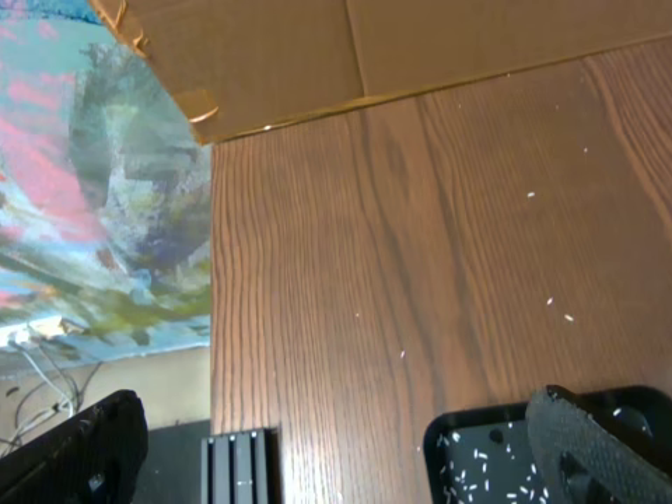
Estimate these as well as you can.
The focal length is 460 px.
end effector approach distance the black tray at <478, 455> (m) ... 0.19
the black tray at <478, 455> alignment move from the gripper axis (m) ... right 0.12, down 0.24
